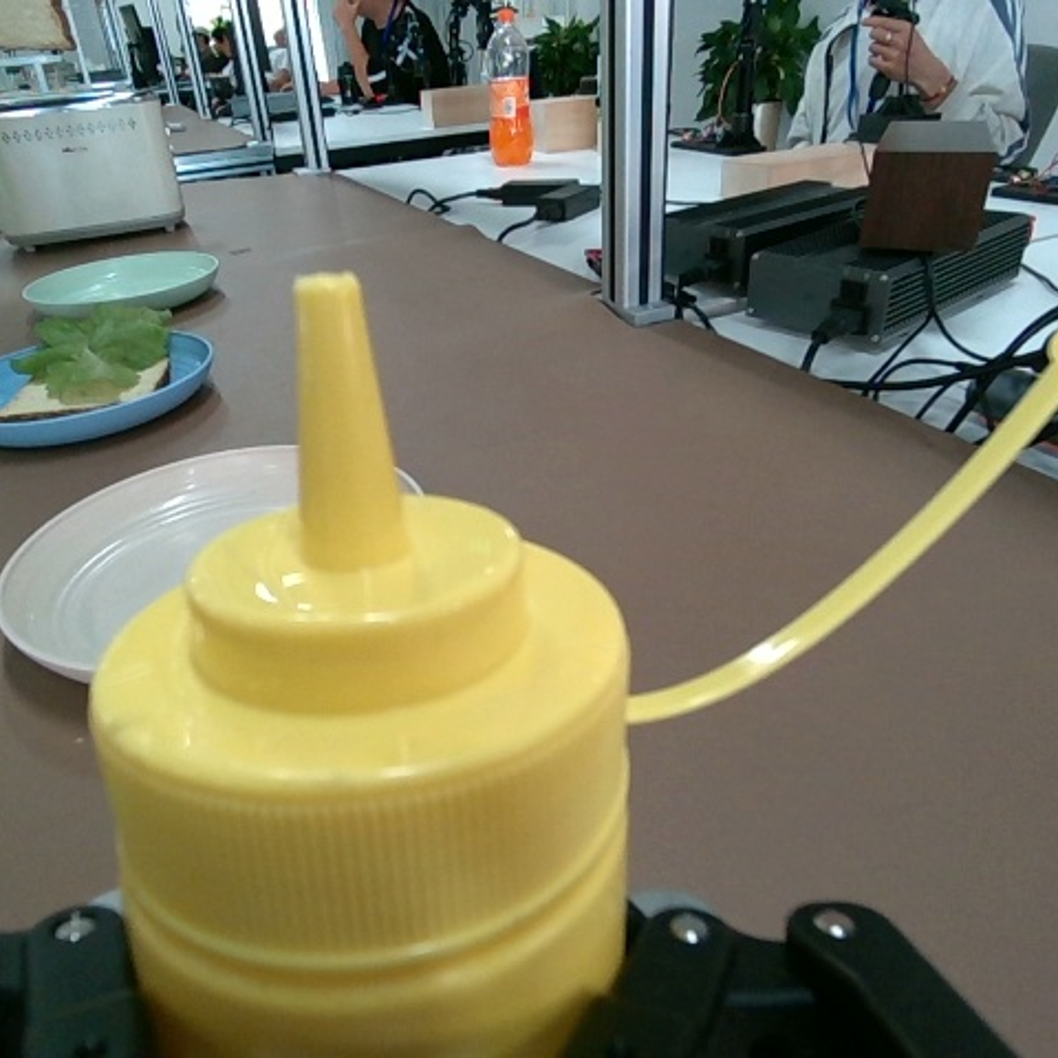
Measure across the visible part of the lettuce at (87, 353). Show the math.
True span ≈ 9.8 cm
Edges: (27, 353), (166, 353)
Apparent span = 166 − 27 = 139 px
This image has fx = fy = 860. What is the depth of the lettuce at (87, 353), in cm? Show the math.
Depth = focal length × true span ÷ apparent span = 860 × 9.8 ÷ 139 = 60.6 cm
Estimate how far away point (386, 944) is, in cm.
7.6
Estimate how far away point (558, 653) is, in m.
0.085
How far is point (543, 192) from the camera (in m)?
1.192
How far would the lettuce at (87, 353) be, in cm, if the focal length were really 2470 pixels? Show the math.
Depth = focal length × true span ÷ apparent span = 2470 × 9.8 ÷ 139 = 174.1 cm
